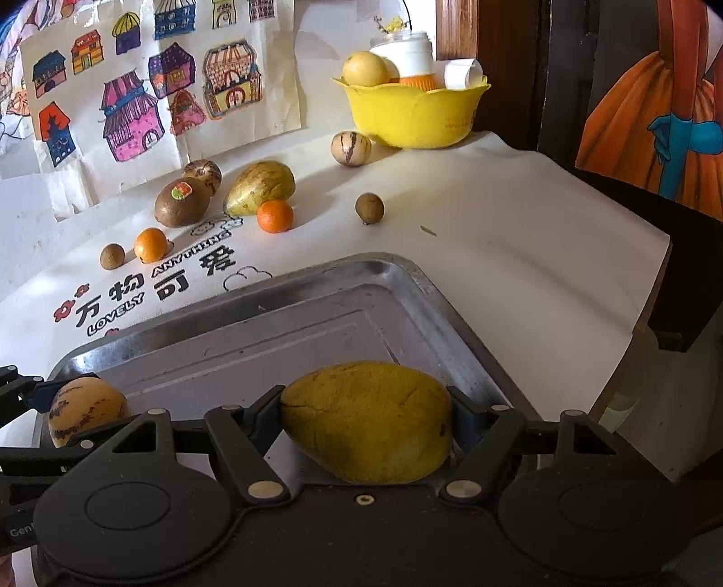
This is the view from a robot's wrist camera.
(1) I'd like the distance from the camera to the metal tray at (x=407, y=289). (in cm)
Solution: 23 cm
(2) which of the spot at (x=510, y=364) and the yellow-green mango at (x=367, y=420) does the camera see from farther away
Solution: the spot at (x=510, y=364)
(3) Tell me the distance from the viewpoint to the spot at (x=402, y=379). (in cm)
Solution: 11 cm
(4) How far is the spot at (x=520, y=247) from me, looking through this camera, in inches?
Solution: 11 in
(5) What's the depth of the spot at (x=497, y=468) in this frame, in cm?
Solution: 6 cm
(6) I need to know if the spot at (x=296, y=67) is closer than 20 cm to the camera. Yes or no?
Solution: no
